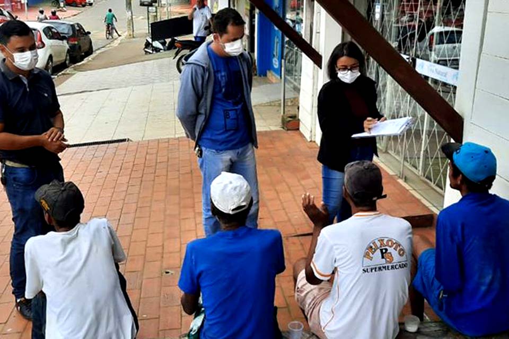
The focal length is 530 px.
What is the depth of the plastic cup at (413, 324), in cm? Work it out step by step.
Opposite edges: (412, 314), (412, 332)
Real size: about 9.0 cm
Apparent size = 332 - 314 = 18 px
Distance = focal length * real size / apparent size = 530 * 9.0 / 18 = 265.0 cm
